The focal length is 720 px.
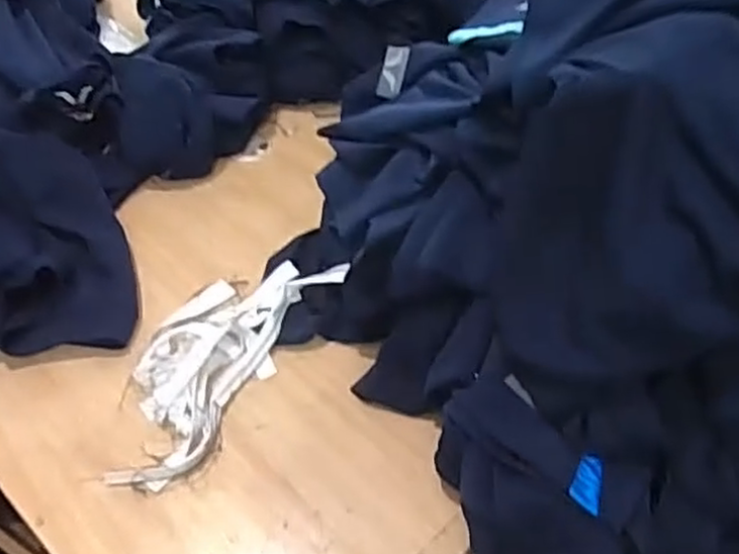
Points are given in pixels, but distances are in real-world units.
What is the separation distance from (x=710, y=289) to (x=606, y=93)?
16.3 cm

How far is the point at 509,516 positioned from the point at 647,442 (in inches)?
5.13

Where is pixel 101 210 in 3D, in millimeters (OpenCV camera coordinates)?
(-337, -83, 918)

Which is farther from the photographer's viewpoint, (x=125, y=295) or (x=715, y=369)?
(x=125, y=295)

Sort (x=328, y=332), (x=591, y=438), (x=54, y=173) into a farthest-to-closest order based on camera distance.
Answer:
(x=54, y=173)
(x=328, y=332)
(x=591, y=438)

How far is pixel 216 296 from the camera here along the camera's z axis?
0.858 metres

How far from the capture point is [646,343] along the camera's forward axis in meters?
0.548

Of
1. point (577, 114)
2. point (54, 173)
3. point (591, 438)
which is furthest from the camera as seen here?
point (54, 173)

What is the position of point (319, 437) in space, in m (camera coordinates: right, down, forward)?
(-0.049, 0.161, 0.723)

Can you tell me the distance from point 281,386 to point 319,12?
607mm

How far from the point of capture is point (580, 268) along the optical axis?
1.817ft

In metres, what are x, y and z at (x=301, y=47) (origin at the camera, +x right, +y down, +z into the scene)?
(-0.101, -0.346, 1.083)

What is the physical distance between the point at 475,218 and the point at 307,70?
0.518 m

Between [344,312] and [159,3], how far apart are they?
686mm

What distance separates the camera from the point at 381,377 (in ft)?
2.422

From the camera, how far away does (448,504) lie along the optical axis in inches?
25.91

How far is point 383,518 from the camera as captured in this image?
0.659 meters

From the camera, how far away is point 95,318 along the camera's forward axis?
81.1 cm

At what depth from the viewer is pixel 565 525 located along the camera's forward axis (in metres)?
0.569

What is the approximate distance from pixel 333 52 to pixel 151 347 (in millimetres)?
559

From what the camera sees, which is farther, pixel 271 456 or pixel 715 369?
pixel 271 456

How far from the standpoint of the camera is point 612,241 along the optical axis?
54.0cm

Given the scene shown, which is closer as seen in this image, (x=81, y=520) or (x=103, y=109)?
(x=81, y=520)
